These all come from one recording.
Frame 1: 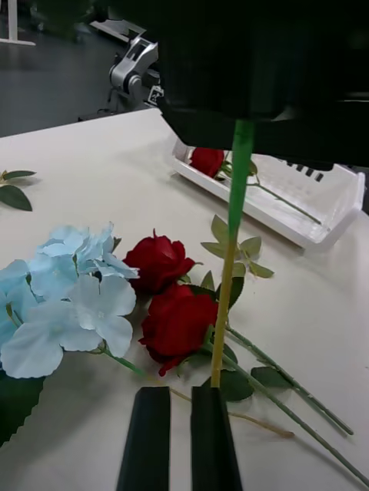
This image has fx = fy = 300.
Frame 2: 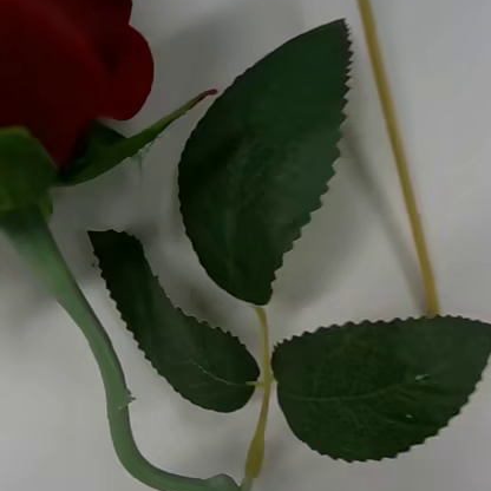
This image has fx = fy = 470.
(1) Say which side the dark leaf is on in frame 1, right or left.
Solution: left
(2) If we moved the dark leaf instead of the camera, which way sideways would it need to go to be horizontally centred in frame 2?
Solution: left
